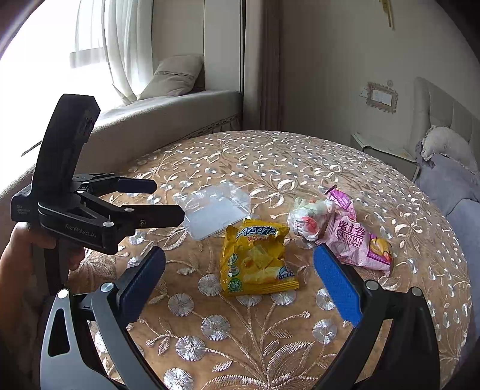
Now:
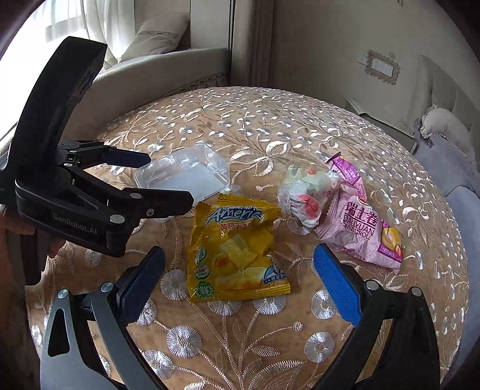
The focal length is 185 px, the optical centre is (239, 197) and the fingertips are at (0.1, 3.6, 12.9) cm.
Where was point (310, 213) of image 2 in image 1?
[311, 230]
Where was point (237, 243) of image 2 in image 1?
[259, 249]
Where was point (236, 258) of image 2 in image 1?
[258, 260]
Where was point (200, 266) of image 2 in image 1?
[233, 267]
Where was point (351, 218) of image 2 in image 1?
[343, 232]
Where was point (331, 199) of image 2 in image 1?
[328, 220]
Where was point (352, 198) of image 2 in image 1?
[344, 218]
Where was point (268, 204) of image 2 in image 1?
[280, 225]
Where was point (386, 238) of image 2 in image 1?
[374, 246]
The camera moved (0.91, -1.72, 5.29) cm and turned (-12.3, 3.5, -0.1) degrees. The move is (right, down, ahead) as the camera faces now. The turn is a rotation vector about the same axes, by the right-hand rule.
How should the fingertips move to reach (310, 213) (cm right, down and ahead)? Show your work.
In image 1: (311, 230)
Lens distortion: small
Without the rotation = (311, 230) rotated by (12.3, -3.5, 0.1) degrees = (297, 190)
Parallax in y = 190 - 213 = -23 px
Pixels from centre = 190 - 197 = -7 px
Depth = (focal length * move down - pixels from centre * move ahead) / parallax = (185 * (-1.72) - (-7) * 5.29) / (-23) = (-318.2 - (-37.03)) / (-23) = -281.17 / (-23) = 12.2 cm
Right of the camera: about 4.9 cm
Down from the camera: about 1.1 cm
From the fingertips = (right, down, depth) - fingertips = (4.9, 1.1, 12.2) - (0.1, 3.6, 12.9) = (4.8, -2.5, -0.7) cm
Between the fingers? no
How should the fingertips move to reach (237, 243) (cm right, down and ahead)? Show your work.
In image 1: (259, 249)
Lens distortion: small
Without the rotation = (259, 249) rotated by (12.3, -3.5, 0.1) degrees = (247, 208)
Parallax in y = 208 - 243 = -35 px
Pixels from centre = 208 - 197 = 11 px
Depth = (focal length * move down - pixels from centre * move ahead) / parallax = (185 * (-1.72) - 11 * 5.29) / (-35) = (-318.2 - 58.19) / (-35) = -376.39 / (-35) = 10.8 cm
Right of the camera = (x - centre x) * depth / focal length = (237 - 239) * 10.8 / 185 = -0.1 cm
Down from the camera = (y - centre y) * depth / focal length = (243 - 197) * 10.8 / 185 = 2.7 cm
From the fingertips = (right, down, depth) - fingertips = (-0.1, 2.7, 10.8) - (0.1, 3.6, 12.9) = (-0.2, -0.9, -2.1) cm
Between the fingers? maybe
